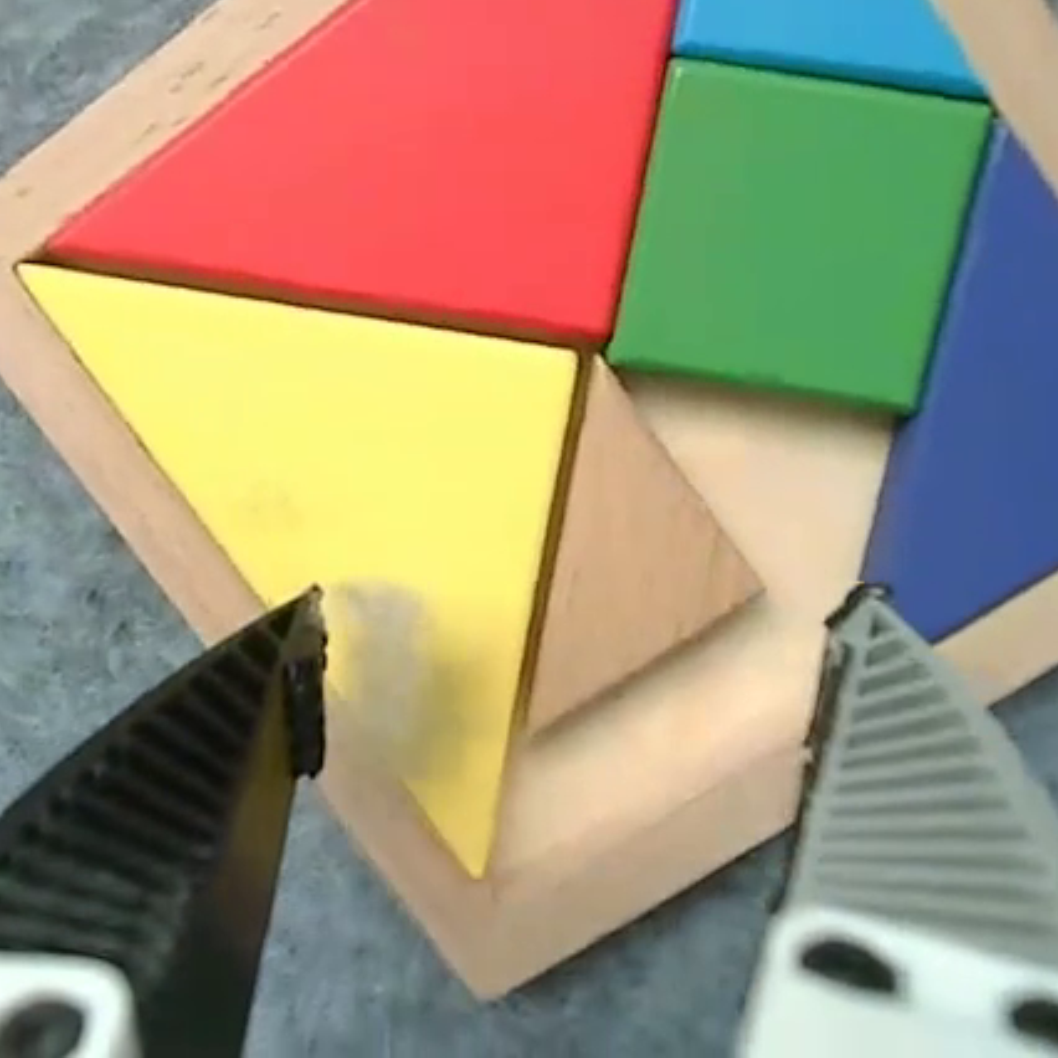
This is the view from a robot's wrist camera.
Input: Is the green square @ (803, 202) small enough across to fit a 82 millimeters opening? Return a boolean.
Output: true
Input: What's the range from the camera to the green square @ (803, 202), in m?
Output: 0.128
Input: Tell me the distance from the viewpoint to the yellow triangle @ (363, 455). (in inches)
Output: 5.4
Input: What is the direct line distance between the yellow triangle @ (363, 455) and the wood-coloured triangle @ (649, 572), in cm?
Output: 3.8
